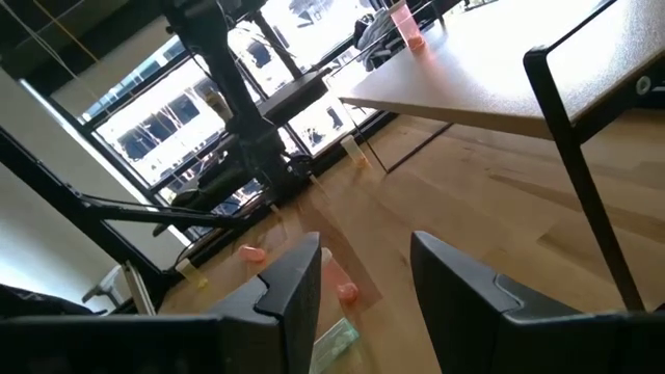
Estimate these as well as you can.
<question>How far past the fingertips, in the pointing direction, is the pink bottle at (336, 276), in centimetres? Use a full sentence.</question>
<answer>The axial distance from the jaws to the pink bottle at (336, 276) is 25.2 cm.</answer>
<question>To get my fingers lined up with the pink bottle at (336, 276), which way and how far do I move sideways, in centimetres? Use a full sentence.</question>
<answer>The lateral shift required before the jaws line up with the pink bottle at (336, 276) is 1.6 cm left.</answer>
